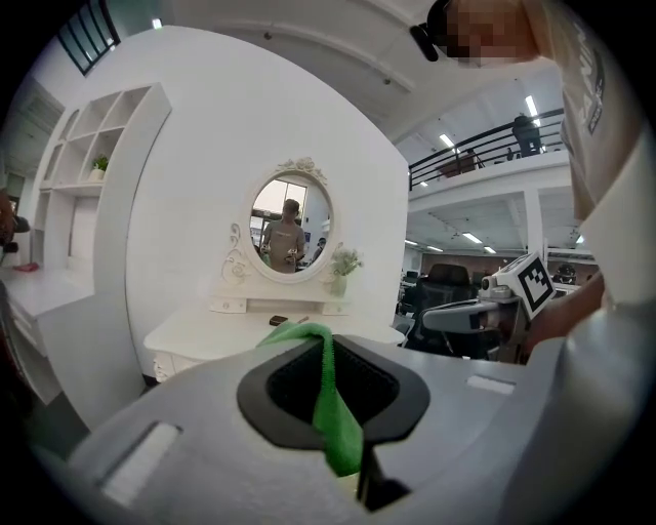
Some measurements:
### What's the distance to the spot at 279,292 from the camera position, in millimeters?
About 782 mm.

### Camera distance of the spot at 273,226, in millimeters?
About 809 mm.

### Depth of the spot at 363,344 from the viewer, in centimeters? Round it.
About 9 cm.

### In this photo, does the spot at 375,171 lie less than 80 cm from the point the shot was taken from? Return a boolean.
False

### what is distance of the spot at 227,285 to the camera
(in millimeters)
About 701 mm.

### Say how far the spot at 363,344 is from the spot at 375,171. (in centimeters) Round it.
About 124 cm.

